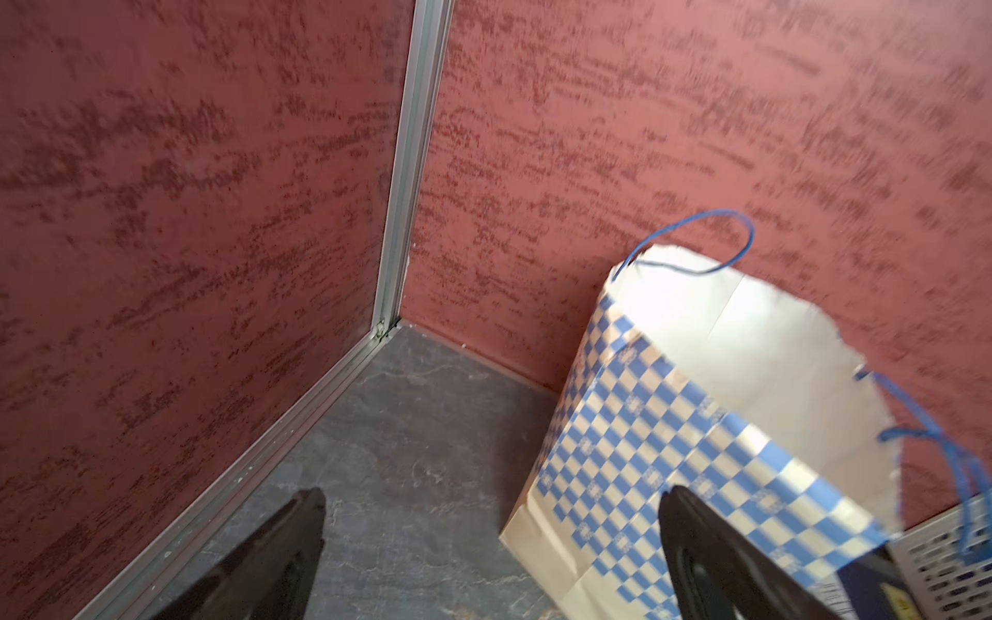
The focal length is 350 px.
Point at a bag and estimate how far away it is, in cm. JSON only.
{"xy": [759, 397], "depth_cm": 42.4}
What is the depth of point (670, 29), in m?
0.348
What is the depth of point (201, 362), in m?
0.297
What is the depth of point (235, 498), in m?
0.337
